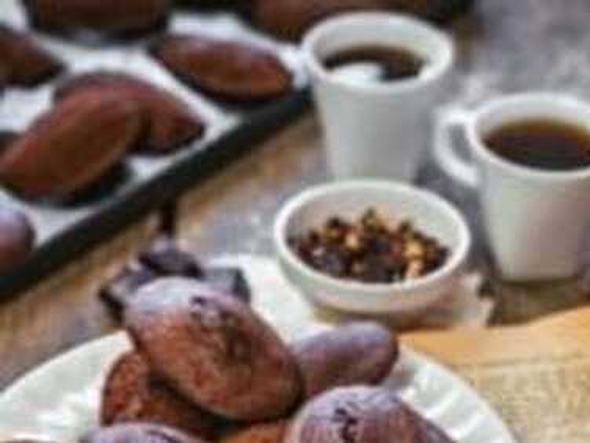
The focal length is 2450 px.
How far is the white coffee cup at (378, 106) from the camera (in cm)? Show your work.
Endpoints: (378, 11), (378, 178)
Actual size ≈ 8.1 cm
Apparent size = 178 - 11 = 167 px
Distance = focal length * actual size / apparent size = 2450 * 8.1 / 167 = 118.8 cm
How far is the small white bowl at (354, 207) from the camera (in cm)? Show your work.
Endpoints: (273, 247), (471, 247)
Actual size ≈ 9.1 cm
Apparent size = 471 - 273 = 198 px
Distance = focal length * actual size / apparent size = 2450 * 9.1 / 198 = 112.6 cm
